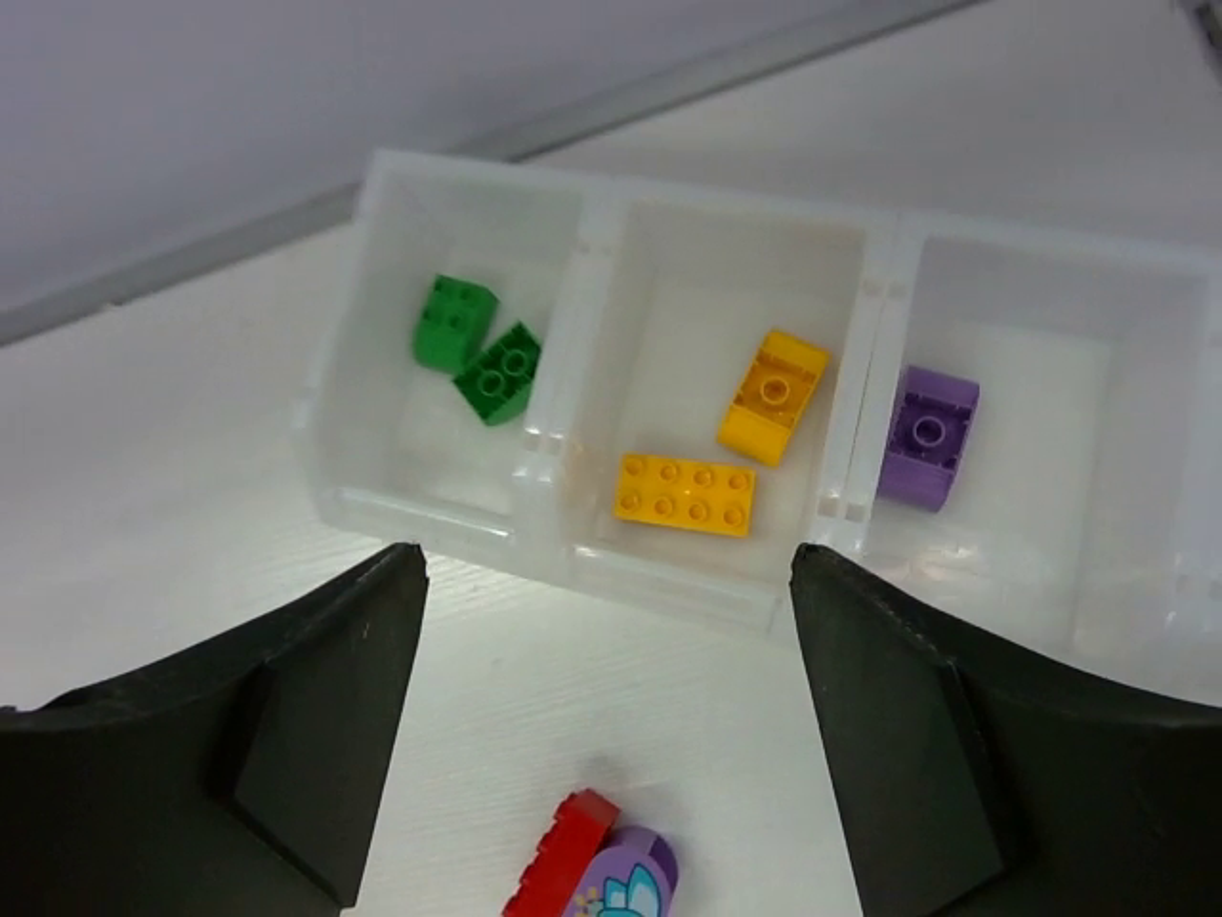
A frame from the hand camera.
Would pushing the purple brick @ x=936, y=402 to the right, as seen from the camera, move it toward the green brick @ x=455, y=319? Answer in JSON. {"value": "no"}
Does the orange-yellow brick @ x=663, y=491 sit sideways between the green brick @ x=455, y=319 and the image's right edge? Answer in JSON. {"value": "yes"}
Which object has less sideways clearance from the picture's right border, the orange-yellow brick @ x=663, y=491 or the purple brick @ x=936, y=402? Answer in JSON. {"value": "the purple brick"}
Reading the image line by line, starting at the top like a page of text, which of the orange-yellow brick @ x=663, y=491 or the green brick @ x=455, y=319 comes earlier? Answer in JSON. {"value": "the green brick"}
